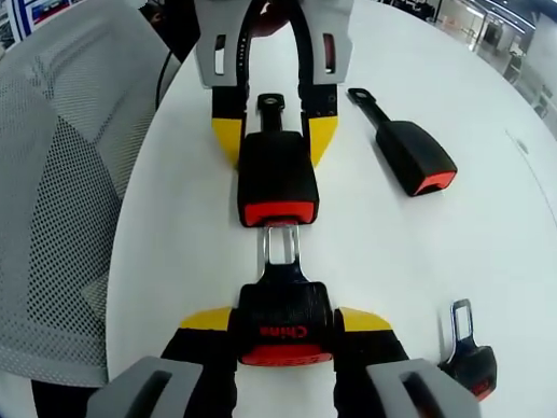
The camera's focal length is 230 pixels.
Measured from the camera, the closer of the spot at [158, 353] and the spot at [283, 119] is the spot at [158, 353].
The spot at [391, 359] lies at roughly 61 mm from the camera.
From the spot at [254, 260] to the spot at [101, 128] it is 210 mm.
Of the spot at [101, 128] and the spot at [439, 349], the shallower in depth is the spot at [439, 349].
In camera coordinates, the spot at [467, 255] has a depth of 145 mm.
